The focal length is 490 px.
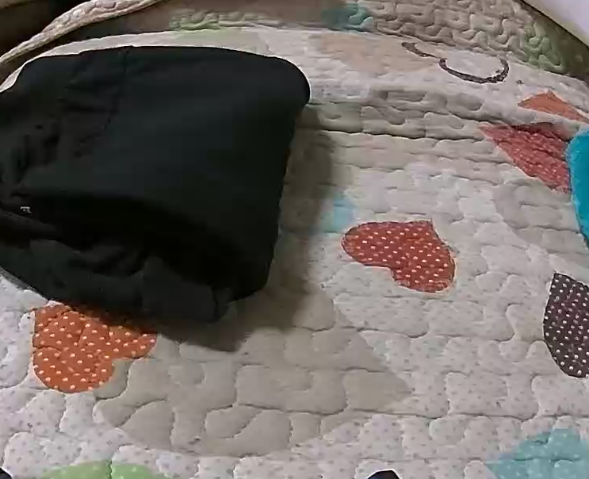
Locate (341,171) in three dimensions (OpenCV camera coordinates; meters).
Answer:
(0.032, -0.045, 0.323)

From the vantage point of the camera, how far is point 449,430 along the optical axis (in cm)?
19.3

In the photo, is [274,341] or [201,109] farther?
[201,109]

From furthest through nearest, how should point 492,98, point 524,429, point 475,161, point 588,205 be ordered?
1. point 492,98
2. point 475,161
3. point 588,205
4. point 524,429

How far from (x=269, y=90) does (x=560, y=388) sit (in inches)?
8.84

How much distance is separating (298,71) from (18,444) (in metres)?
0.275

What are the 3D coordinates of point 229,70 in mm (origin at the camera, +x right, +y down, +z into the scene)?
(-36, -106, 289)

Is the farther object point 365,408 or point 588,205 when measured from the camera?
point 588,205

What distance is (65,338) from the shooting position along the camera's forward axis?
0.205 meters

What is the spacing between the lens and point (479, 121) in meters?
0.366

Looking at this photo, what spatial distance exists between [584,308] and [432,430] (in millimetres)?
135

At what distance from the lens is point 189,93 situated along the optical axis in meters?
0.272

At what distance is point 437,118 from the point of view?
361 millimetres

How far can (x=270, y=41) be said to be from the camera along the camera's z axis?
48.2cm

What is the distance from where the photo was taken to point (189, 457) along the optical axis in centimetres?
17.0

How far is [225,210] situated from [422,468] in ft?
0.445

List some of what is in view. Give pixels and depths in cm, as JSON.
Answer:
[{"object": "pants", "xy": [131, 174], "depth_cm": 20.6}]

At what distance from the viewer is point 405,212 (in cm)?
29.9
